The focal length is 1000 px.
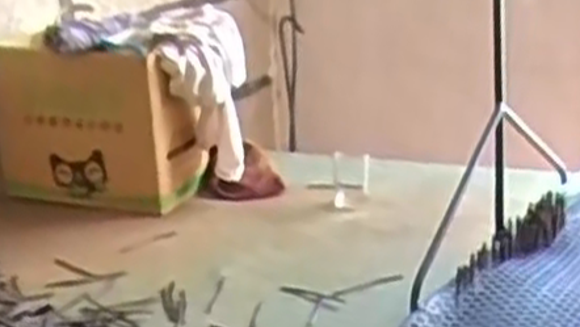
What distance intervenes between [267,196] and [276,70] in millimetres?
1169

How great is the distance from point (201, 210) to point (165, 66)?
0.220 meters

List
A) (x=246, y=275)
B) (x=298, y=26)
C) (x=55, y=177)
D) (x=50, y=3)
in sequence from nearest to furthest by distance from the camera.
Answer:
(x=246, y=275)
(x=55, y=177)
(x=50, y=3)
(x=298, y=26)

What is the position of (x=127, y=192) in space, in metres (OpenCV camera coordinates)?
(-0.248, 0.044, 1.522)

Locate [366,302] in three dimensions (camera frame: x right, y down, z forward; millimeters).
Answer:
(90, 163, 1168)

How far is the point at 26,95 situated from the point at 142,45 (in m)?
0.240

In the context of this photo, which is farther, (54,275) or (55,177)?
(55,177)

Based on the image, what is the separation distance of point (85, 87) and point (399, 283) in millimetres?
574

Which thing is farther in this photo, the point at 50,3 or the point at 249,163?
the point at 50,3

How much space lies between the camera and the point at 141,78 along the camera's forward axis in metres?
1.470

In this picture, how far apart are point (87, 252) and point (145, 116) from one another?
0.234 m

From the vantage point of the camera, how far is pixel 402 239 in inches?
52.91

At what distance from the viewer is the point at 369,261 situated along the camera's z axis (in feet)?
4.480

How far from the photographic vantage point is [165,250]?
1.399m

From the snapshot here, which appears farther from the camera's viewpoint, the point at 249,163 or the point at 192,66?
the point at 249,163

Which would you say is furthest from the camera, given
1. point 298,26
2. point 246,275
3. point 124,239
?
point 298,26

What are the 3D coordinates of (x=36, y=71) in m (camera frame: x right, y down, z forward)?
(-0.389, -0.140, 1.526)

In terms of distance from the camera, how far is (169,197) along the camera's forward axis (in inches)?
58.79

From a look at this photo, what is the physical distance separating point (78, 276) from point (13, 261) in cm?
10.9

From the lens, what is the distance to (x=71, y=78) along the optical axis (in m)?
1.486

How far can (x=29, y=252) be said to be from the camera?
1380mm

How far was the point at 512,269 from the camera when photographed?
101.5 centimetres

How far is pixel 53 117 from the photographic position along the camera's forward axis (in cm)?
155.2
